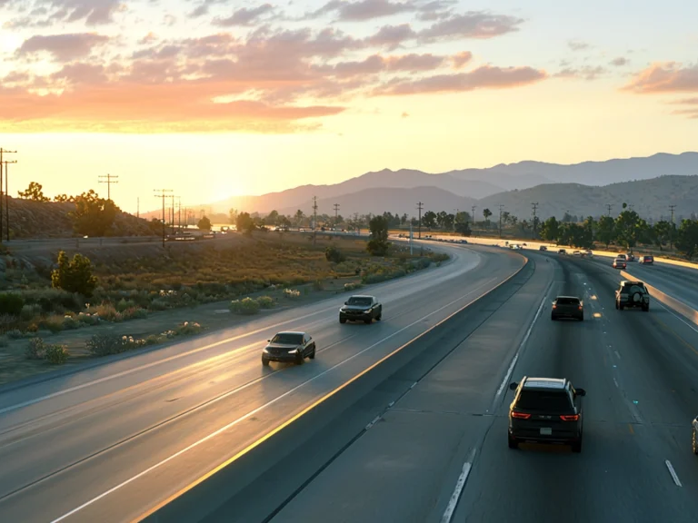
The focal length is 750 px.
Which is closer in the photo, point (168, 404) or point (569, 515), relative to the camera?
point (569, 515)

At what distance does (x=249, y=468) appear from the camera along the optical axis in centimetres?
1612

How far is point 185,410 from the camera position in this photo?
23.8m

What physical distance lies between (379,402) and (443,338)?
53.8 ft

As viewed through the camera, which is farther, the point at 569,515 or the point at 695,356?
the point at 695,356

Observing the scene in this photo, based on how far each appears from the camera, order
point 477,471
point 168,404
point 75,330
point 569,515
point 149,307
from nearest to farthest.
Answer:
point 569,515 → point 477,471 → point 168,404 → point 75,330 → point 149,307

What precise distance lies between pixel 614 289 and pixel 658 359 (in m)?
45.4

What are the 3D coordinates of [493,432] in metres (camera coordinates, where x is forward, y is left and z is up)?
(20.90, -4.05, -4.79)

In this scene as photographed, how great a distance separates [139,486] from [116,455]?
2904mm

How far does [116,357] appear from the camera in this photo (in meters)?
34.9

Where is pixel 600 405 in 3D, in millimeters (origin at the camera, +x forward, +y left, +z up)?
(24291, -8188, -4696)

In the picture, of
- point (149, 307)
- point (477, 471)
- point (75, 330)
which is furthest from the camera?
point (149, 307)

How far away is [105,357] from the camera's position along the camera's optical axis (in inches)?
1378

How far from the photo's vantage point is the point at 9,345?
1479 inches

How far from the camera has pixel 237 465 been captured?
15.8 meters

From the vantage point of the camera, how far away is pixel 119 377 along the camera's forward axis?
29.9m

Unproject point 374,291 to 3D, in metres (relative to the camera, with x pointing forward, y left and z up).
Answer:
(74.15, -2.57, -2.93)

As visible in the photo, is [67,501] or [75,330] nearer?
[67,501]

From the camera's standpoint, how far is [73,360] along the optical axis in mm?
34014

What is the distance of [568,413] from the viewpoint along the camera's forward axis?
18435 millimetres

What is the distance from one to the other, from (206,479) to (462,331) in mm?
30318

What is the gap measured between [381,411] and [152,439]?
703cm

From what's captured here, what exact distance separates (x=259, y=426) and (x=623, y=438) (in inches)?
398
